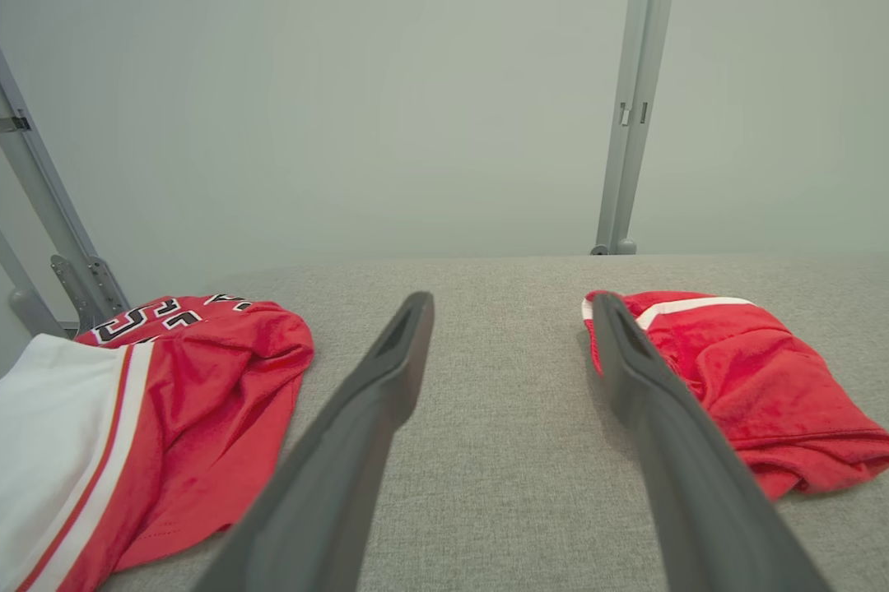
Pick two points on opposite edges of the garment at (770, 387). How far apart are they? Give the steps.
Real span ≈ 15.2 cm
Edges: (699, 293), (846, 487)
Span in pixels = √((846 − 699)² + (487 − 293)²) = 243 px
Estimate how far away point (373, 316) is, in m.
0.364
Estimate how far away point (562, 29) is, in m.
0.608
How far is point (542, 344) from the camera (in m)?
0.330
